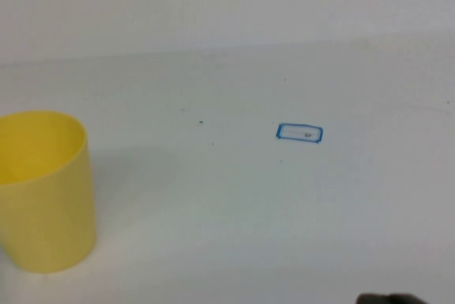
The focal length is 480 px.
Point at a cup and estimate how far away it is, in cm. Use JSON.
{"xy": [29, 191], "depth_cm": 26.8}
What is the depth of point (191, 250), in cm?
33.3
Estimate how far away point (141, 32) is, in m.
0.548
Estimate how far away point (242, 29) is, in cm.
55.4
